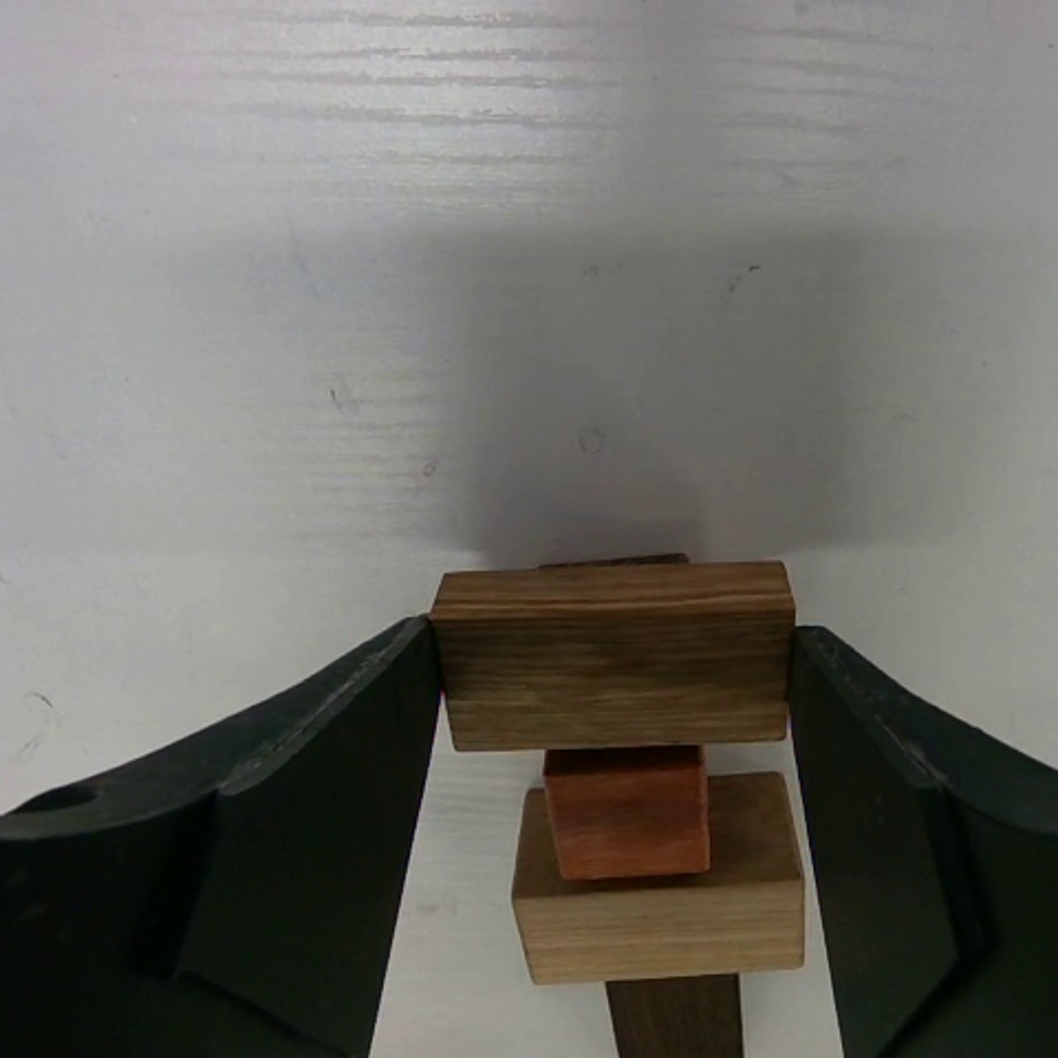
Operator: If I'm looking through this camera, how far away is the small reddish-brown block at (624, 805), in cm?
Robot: 15.9 centimetres
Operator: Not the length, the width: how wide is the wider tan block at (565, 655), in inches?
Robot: 1.2 inches
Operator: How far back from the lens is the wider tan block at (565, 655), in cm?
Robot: 14.3 centimetres
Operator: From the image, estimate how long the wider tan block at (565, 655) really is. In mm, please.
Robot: 57 millimetres
